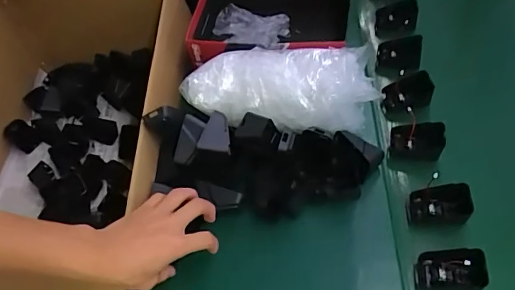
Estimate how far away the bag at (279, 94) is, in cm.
60.2
